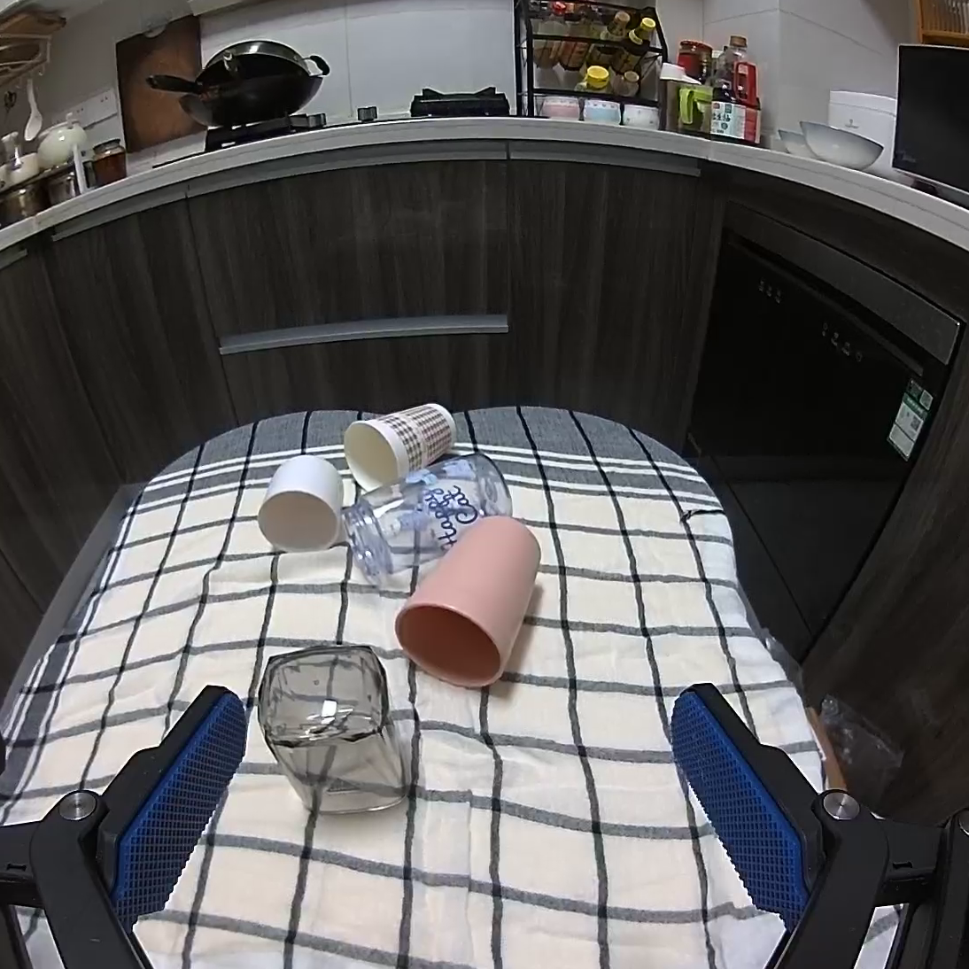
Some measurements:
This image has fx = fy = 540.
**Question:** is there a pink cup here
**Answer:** yep

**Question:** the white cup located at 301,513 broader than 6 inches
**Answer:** nope

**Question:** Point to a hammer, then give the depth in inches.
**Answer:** not in frame

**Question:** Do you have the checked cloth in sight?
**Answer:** yep

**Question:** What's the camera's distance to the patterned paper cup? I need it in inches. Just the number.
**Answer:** 18.3

